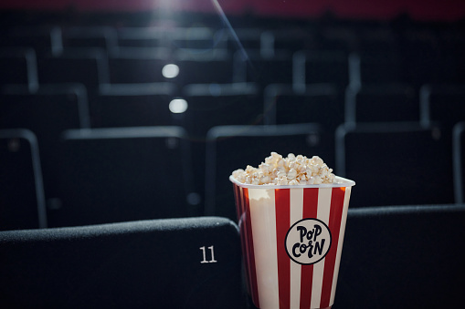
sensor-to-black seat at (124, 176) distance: 193 cm
